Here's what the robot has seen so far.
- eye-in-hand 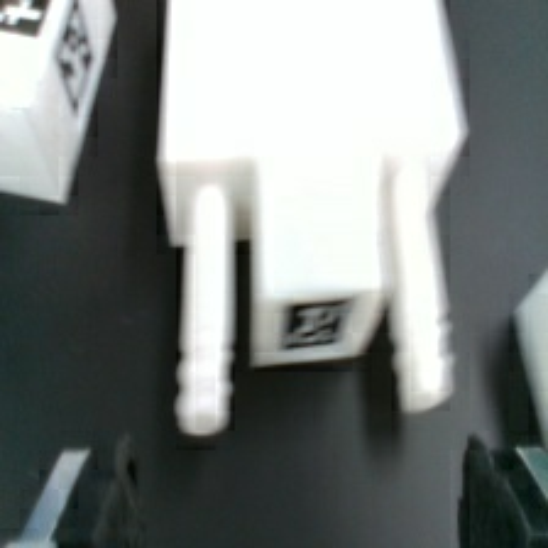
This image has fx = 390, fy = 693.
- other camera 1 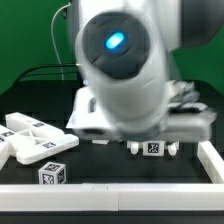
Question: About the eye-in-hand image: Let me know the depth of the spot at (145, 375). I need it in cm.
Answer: 13.6

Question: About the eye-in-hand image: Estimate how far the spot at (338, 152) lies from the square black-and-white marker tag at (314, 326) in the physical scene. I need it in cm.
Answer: 3.3

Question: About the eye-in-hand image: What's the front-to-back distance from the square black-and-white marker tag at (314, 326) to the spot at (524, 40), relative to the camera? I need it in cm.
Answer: 6.5

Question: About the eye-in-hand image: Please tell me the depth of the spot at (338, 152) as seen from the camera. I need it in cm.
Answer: 12.8

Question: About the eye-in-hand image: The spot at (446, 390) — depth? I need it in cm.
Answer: 14.0

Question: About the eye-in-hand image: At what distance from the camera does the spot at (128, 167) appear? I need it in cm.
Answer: 15.9

